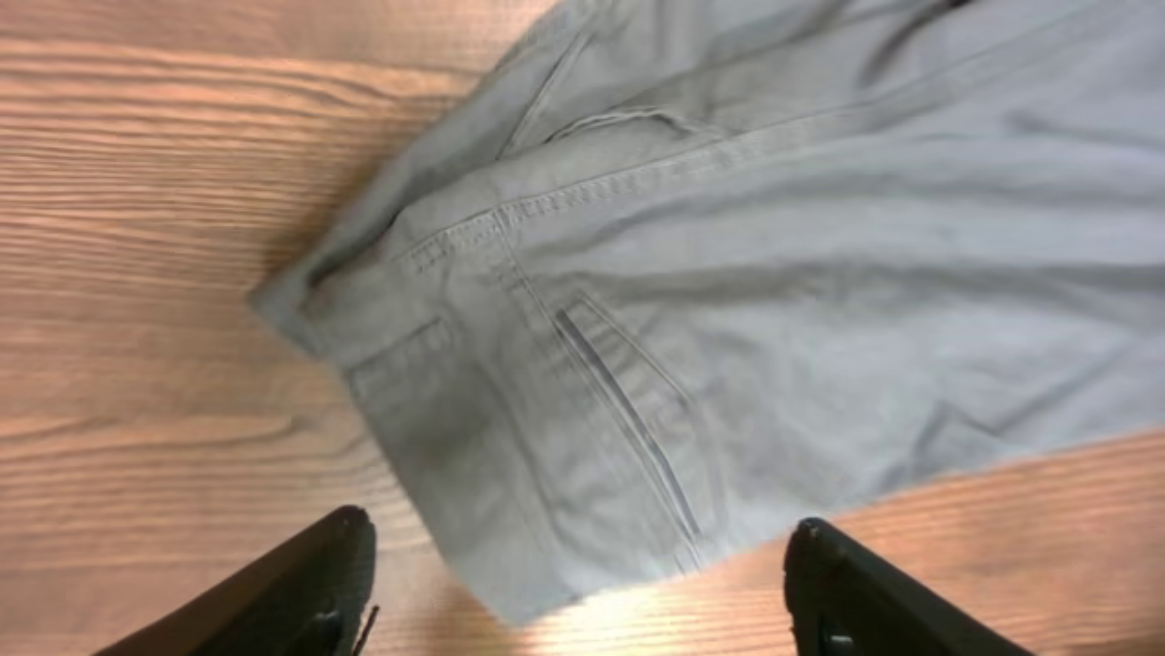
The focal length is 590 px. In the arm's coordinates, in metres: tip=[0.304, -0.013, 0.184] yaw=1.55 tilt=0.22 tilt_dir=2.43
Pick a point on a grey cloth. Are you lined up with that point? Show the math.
Grey cloth: pixel (741, 283)
Spot straight below the gripper: (523, 282)
Offset right in the image ~ 0.111 m
Offset up in the image ~ -0.002 m
Image right, in the arm's axes = (cos(yaw), sin(yaw)) = (cos(1.55), sin(1.55)) = (0.021, 1.000)
Image up, in the arm's axes = (-sin(yaw), cos(yaw)) = (-1.000, 0.021)
Move = offset right * image right + offset up * image up = 0.111 * (0.021, 1.000) + (-0.002) * (-1.000, 0.021) = (0.004, 0.111) m
New position = tip + move = (0.304, -0.013) + (0.004, 0.111) = (0.308, 0.098) m
Length of the move = sqrt(0.004**2 + 0.111**2) = 0.111 m
Lined up (within 0.02 m)? 0.111 >= 0.02, so no
